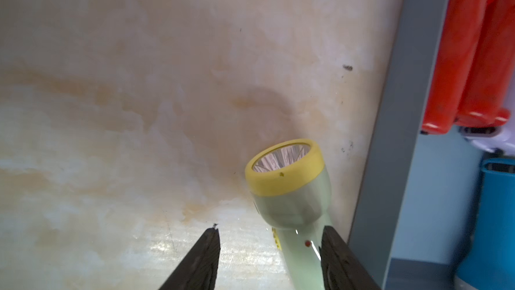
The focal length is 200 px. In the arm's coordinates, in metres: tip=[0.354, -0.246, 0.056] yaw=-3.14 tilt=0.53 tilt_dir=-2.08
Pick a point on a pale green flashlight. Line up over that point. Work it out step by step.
Pale green flashlight: at (290, 201)
Where the gripper would land: (251, 210)
Error right in the picture ≈ 0.010 m
Error up in the picture ≈ 0.019 m
Picture right, in the arm's axes = (cos(yaw), sin(yaw)) = (cos(-3.14), sin(-3.14)) = (-1.000, -0.002)
Picture up, in the arm's axes = (-sin(yaw), cos(yaw)) = (0.002, -1.000)
Move = error right × picture right + error up × picture up = 0.010 × (-1.000, -0.002) + 0.019 × (0.002, -1.000) = (-0.010, -0.019) m
Target = tip + move = (0.354, -0.246) + (-0.010, -0.019) = (0.344, -0.265) m
Length of the move = √((-0.010)² + (-0.019)²) = 0.021 m
Lined up before the move (within 0.02 m)? 0.021 ≥ 0.02, so no
